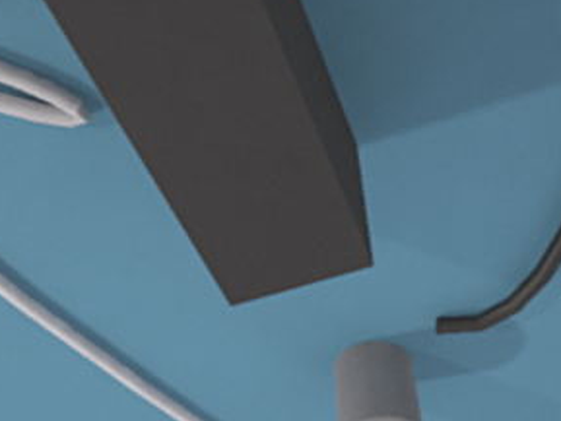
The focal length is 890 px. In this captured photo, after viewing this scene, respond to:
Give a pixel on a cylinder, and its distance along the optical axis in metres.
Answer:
(377, 404), 0.319 metres

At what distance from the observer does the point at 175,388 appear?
36.1cm

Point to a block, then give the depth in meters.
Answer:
(208, 61), 0.201 meters

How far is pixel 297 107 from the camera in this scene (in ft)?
0.686

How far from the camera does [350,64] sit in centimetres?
26.6

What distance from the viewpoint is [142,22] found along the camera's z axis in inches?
7.66
